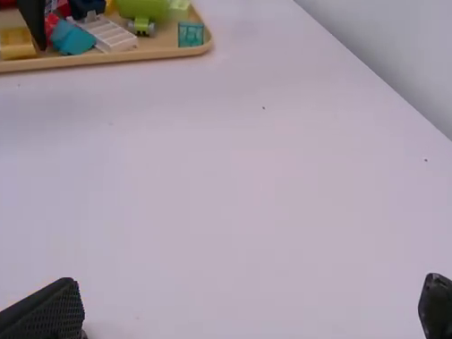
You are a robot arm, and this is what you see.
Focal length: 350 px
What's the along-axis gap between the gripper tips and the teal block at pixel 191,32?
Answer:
40.6 centimeters
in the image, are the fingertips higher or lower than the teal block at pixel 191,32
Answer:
lower
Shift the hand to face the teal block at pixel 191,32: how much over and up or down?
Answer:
left 7.4 centimeters, up 3.2 centimeters
